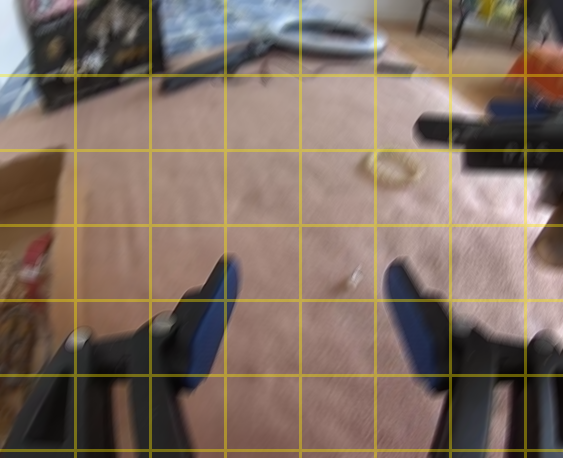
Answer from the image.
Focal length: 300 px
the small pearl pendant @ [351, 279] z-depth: 23.3 centimeters.
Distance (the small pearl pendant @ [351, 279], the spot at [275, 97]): 27.9 centimeters.
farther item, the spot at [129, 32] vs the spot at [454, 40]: The spot at [454, 40].
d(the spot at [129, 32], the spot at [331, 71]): 34.4 centimeters.
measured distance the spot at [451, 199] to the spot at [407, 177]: 5.5 centimeters.
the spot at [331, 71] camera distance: 45.0 centimeters.
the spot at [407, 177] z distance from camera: 30.7 centimeters.
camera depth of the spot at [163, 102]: 38.4 centimeters.
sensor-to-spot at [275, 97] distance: 39.3 centimeters.
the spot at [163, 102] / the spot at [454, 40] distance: 177.8 centimeters.
